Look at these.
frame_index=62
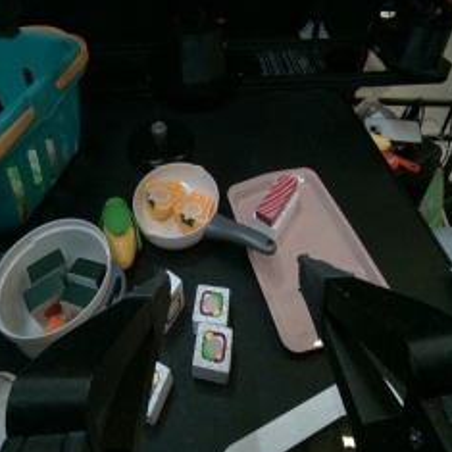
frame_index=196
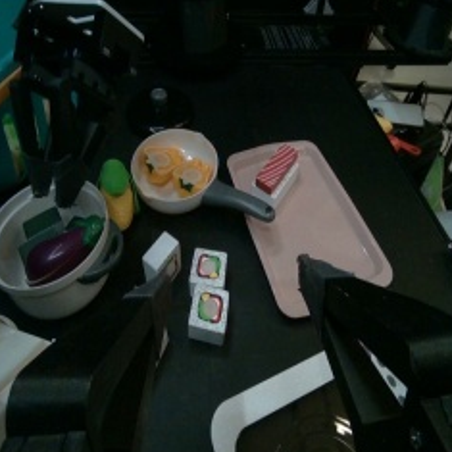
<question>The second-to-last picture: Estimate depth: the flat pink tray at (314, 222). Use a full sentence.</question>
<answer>The distance from the camera to the flat pink tray at (314, 222) is 42.6 cm.</answer>
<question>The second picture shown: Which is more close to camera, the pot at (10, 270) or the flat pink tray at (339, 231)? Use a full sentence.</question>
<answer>Comparing the pot at (10, 270) with the flat pink tray at (339, 231), the nearer to the camera is the pot.</answer>
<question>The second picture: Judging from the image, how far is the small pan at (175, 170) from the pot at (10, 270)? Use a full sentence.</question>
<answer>The Euclidean distance from the small pan at (175, 170) to the pot at (10, 270) measures 20.5 cm.</answer>
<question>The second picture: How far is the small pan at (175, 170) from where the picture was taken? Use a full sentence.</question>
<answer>The small pan at (175, 170) appears at a camera distance of 40.9 cm.</answer>
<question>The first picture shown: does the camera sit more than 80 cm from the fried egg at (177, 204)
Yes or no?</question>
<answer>no</answer>
